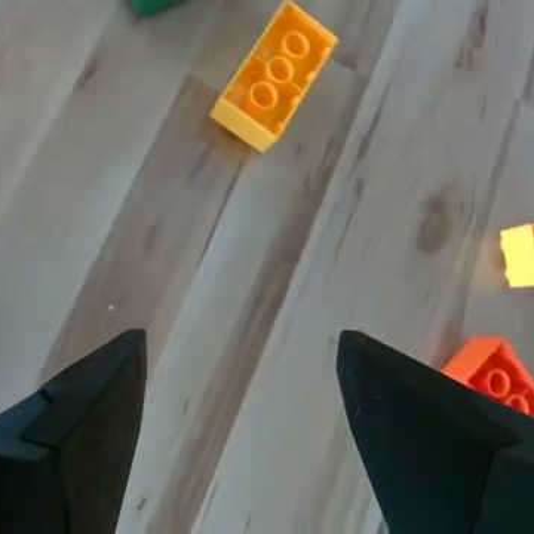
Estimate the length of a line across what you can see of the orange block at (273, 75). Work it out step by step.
Real size ~ 3.3 cm
Edge pixels: (245, 56), (304, 95)
Apparent size = sqrt((304 - 245)**2 + (95 - 56)**2) = 71 px
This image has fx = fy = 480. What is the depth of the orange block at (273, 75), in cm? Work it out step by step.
Depth = focal length * real size / apparent size = 480 * 3.3 / 71 = 22.3 cm
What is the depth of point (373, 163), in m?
0.253
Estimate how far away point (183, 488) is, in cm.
21.1
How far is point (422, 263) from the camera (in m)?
0.254
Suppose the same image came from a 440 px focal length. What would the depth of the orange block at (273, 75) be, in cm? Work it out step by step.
Depth = focal length * real size / apparent size = 440 * 3.3 / 71 = 20.5 cm
